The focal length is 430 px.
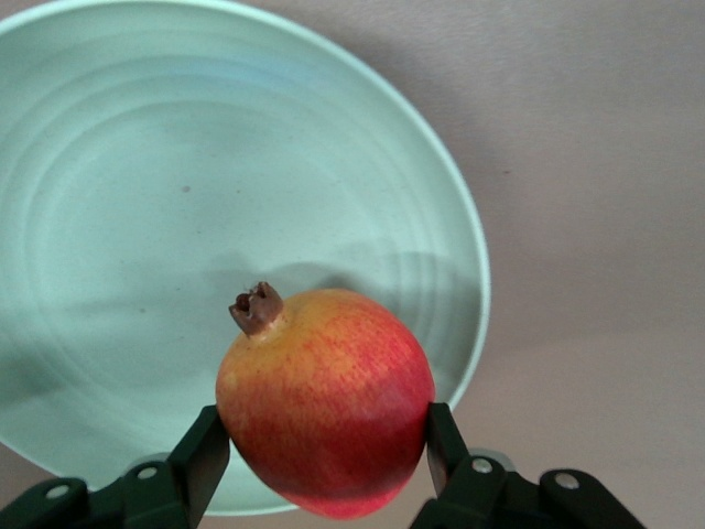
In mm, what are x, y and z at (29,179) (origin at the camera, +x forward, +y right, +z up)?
(165, -127, 34)

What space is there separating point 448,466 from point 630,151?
5.71 inches

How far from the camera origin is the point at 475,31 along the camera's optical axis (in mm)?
153

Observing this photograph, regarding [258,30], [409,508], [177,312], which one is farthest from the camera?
[409,508]

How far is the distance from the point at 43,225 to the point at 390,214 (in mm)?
142

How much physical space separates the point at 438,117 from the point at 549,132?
0.148 feet

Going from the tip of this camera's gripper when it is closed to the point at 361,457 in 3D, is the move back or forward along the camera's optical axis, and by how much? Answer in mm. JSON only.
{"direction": "back", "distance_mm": 34}

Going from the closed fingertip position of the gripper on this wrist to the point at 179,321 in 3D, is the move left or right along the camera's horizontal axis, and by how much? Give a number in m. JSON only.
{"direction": "left", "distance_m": 0.070}

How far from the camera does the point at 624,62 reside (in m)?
0.158

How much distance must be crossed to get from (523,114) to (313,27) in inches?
3.38

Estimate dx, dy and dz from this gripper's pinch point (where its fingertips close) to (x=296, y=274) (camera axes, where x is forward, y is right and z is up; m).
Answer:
(0.023, -0.015, 0.056)

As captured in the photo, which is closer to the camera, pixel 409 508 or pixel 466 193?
pixel 466 193

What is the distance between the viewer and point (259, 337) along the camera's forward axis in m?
0.138

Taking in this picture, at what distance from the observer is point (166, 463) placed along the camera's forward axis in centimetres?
11.4

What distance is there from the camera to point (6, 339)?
0.622ft

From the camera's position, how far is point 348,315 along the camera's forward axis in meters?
0.142

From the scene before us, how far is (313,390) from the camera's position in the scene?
0.127 metres

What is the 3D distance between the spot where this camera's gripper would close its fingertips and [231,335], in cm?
6.5

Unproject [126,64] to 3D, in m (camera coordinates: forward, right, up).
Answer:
(0.147, -0.080, 0.070)

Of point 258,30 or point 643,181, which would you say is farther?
point 643,181

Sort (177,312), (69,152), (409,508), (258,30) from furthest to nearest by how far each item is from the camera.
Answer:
(409,508) > (177,312) > (69,152) > (258,30)

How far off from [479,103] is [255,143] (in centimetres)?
8.8

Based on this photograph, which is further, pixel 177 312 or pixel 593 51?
pixel 177 312

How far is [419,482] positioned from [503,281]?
133 millimetres

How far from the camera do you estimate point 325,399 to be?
0.127m

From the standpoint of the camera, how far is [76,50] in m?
0.141

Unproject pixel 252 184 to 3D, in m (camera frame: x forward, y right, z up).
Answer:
(0.170, -0.041, 0.033)
